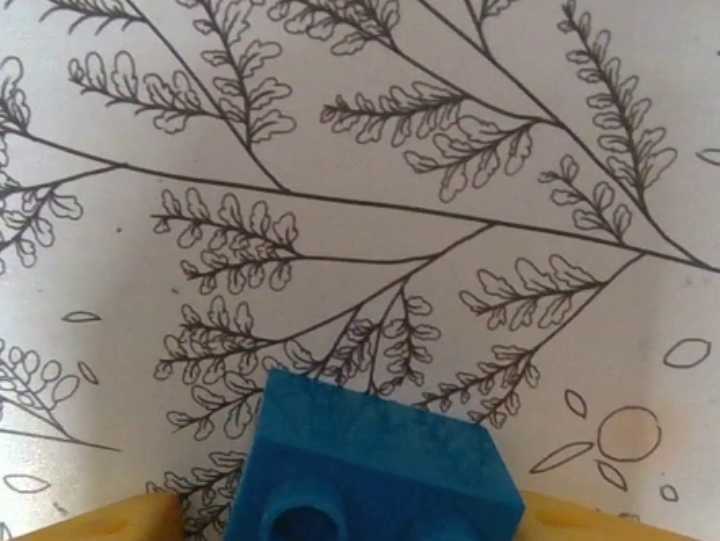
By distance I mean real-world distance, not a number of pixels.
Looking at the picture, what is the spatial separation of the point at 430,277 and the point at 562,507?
3.4cm

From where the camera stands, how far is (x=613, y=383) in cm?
9.0

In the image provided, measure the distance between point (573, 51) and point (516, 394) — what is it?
1.78 inches

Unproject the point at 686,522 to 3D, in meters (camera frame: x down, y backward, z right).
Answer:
(0.037, -0.096, 0.048)

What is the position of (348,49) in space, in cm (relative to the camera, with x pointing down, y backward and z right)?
(-2.7, -7.7, -0.1)

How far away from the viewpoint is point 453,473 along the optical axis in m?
0.076

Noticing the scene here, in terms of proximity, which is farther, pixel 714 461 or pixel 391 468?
pixel 714 461

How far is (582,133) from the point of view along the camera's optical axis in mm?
81

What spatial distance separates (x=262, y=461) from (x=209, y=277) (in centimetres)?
2.5

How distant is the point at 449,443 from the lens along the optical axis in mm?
83

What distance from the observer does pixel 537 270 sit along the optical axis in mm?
85

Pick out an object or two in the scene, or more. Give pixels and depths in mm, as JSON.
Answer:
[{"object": "fern-patterned tablecloth", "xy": [286, 131], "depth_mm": 79}]

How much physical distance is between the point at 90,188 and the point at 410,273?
0.140ft

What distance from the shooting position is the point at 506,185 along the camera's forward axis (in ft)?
0.271

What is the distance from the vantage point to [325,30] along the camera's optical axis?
0.252 feet

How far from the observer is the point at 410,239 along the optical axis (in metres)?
0.083
